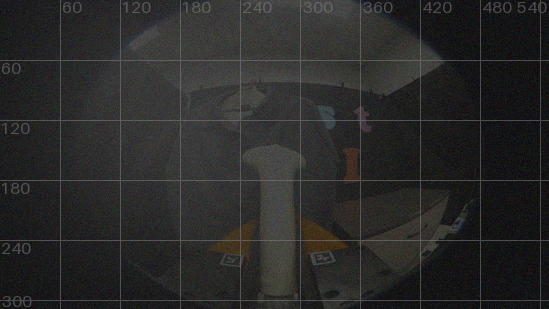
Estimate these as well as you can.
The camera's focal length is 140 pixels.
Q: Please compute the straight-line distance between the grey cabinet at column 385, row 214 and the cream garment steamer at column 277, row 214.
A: approximately 16.0 inches
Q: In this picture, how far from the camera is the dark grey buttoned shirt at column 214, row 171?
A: approximately 13.0 inches
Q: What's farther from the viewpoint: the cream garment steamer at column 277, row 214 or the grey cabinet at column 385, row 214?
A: the grey cabinet
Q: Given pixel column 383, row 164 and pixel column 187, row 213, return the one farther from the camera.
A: pixel column 383, row 164
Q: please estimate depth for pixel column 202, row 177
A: approximately 12.7 inches
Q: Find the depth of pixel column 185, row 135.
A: approximately 14.0 inches
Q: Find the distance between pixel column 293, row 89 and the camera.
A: approximately 47.5 inches
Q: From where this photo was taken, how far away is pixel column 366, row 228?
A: approximately 9.4 inches
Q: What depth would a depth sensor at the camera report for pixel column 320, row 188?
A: approximately 11.9 inches
